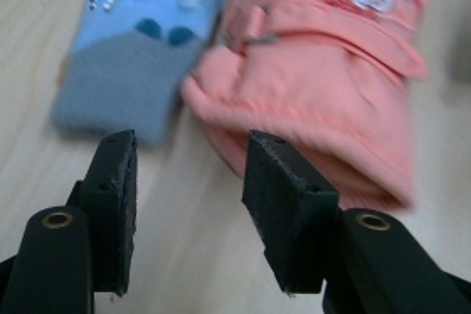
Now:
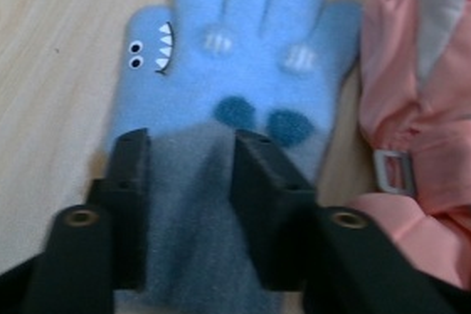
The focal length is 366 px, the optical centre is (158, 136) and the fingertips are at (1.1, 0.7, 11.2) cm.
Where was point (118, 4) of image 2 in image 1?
out of view
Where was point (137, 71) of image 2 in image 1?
[92, 11]
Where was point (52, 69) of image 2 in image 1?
[39, 14]
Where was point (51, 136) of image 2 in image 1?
[36, 52]
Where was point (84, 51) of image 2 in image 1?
[60, 3]
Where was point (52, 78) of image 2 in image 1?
[39, 18]
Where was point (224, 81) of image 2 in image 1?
[143, 12]
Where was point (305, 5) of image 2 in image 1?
out of view
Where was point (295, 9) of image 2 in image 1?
out of view
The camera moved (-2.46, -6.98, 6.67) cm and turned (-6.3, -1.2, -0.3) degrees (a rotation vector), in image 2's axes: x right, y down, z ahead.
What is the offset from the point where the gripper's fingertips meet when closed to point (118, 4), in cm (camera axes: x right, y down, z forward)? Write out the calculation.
Same point in image 1: out of view, so can't triangulate
Estimated depth ≈ 14.7 cm
Right of the camera = (x - centre x) · depth / focal length = (118 - 158) · 14.7 / 366 = -1.6 cm
Down from the camera = (y - centre y) · depth / focal length = (4 - 136) · 14.7 / 366 = -5.3 cm
Offset = (right, down, depth) - fingertips = (-1.6, -5.3, 14.7) - (1.1, 0.7, 11.2) = (-2.7, -6.0, 3.5) cm
Between the fingers? no
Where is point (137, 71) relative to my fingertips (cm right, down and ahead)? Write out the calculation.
Same point in image 1: (92, 11)
Lens distortion: small
Without the rotation = (92, 11) rotated by (6.3, 1.2, 0.3) degrees = (98, -36)
Parallax in y = -36 - 71 = -107 px
Pixels from centre = -36 - 136 = -172 px
Depth = (focal length · move down - pixels from centre · move ahead) / parallax = (366 · (-6.98) - (-172) · 6.67) / (-107) = (-2554.68 - (-1147.24)) / (-107) = -1407.44 / (-107) = 13.2 cm
Right of the camera = (x - centre x) · depth / focal length = (137 - 158) · 13.2 / 366 = -0.8 cm
Down from the camera = (y - centre y) · depth / focal length = (71 - 136) · 13.2 / 366 = -2.3 cm
Offset = (right, down, depth) - fingertips = (-0.8, -2.3, 13.2) - (1.1, 0.7, 11.2) = (-1.9, -3.0, 2.0) cm
Between the fingers? no
